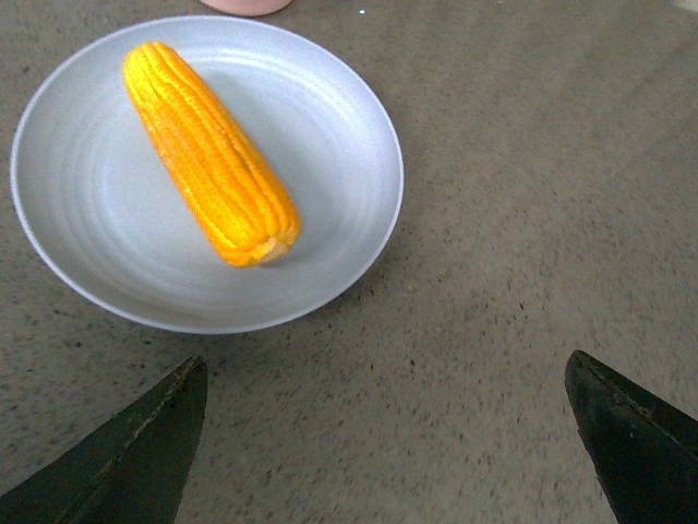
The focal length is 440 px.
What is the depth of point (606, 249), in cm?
32.6
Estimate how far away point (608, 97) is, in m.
0.397
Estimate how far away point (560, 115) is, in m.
0.374
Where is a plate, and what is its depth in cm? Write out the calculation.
Location: (105, 217)
Opposite edges: (11, 174), (402, 174)
Size in pixels = 402 − 11 = 391 px
True size ≈ 21.7 cm
Distance from the camera = focal length × true size ÷ size in pixels = 440 × 21.7 ÷ 391 = 24.4 cm
